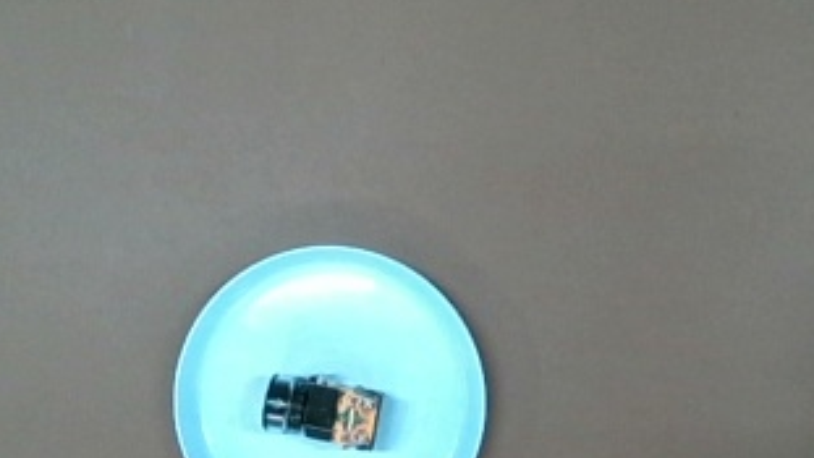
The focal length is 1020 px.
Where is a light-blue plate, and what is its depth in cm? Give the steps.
Location: (338, 312)
Edges: (174, 401), (485, 401)
Size in the image = 485 - 174 = 311 px
Actual size ≈ 18.7 cm
Distance = focal length · actual size / size in the image = 1020 · 18.7 / 311 = 61.3 cm
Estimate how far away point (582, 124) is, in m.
0.608
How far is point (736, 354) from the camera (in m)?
0.612
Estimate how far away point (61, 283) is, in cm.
62.3
